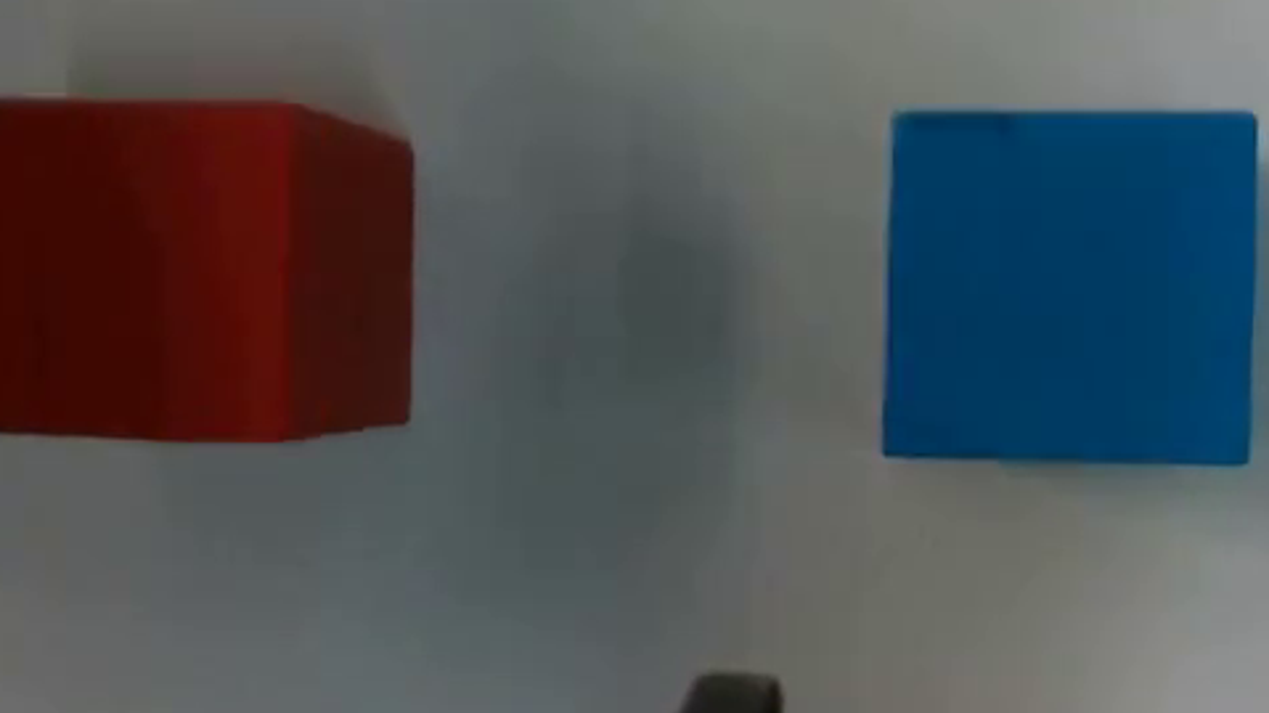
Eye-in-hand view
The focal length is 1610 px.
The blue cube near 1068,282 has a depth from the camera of 22 centimetres.
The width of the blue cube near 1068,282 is 5 centimetres.
